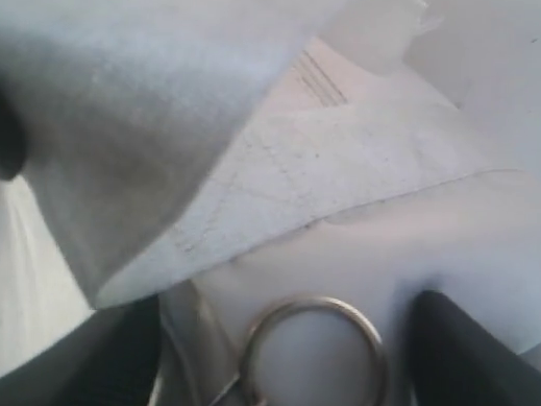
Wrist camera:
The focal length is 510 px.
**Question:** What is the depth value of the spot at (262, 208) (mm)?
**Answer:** about 122 millimeters

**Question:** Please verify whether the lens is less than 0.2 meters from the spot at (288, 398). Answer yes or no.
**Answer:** yes

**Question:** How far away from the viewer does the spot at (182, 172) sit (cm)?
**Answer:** about 8.0 centimeters

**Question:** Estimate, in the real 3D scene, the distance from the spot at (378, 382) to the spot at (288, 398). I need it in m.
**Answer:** about 0.019 meters

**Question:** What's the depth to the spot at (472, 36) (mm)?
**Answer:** about 248 millimeters

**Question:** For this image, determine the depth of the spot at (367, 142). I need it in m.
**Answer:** about 0.148 meters

